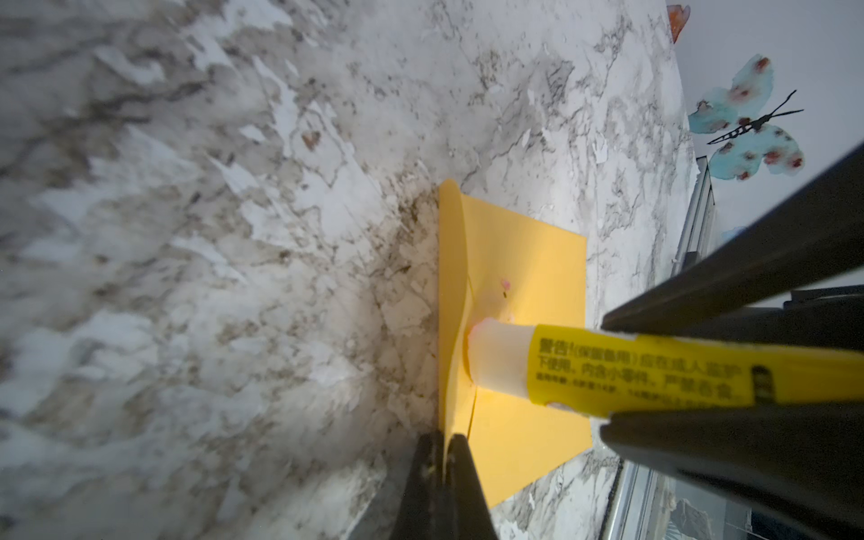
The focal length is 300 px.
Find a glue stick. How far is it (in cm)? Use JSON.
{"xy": [589, 372], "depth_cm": 7.4}
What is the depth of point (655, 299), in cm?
7.2
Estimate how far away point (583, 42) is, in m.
0.193
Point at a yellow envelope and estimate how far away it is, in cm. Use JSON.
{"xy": [511, 263], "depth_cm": 12.9}
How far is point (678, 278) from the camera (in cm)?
7.1
